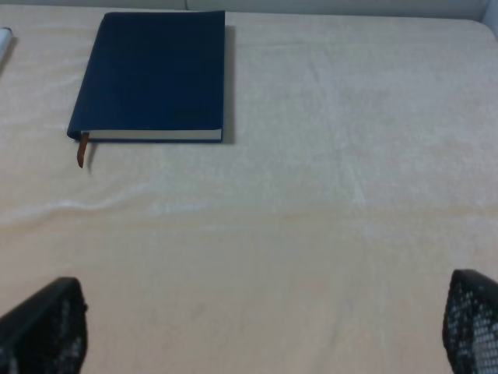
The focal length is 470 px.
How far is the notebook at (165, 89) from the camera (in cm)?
51.3
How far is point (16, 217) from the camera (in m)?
0.430
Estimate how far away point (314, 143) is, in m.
0.497
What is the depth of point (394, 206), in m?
0.448
